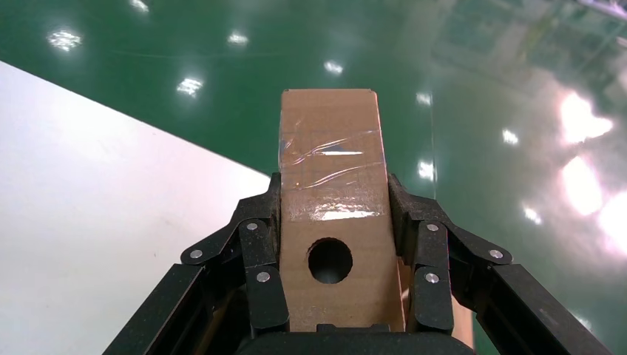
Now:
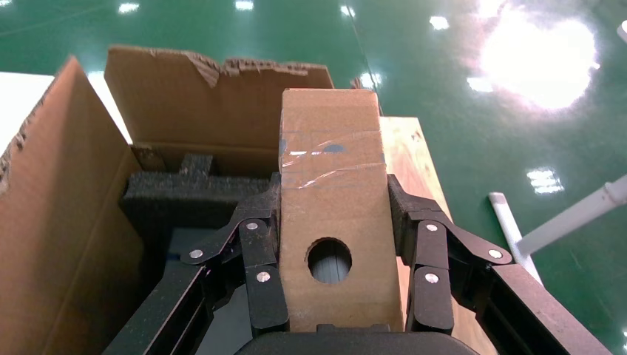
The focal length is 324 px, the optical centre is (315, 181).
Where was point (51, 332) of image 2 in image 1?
out of view
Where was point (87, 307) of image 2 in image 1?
out of view
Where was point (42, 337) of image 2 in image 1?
out of view
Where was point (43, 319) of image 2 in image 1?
out of view
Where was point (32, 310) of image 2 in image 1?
out of view
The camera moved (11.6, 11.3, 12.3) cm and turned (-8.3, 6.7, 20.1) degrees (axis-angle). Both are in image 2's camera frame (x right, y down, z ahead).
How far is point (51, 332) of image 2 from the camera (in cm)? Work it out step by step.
Match in image 1: out of view, so can't triangulate
Estimated depth ~ 30.8 cm
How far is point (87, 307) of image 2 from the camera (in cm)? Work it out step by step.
Match in image 1: out of view, so can't triangulate
Estimated depth ~ 36.4 cm
